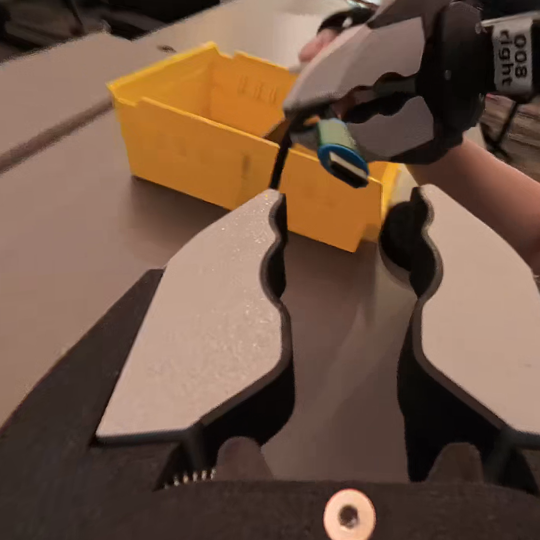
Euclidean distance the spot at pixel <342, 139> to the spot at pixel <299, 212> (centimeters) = 31
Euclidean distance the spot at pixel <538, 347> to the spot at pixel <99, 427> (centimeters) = 7
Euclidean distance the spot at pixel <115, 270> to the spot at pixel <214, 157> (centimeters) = 14
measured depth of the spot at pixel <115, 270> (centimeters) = 40
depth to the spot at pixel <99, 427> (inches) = 3
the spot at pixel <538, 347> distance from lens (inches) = 3
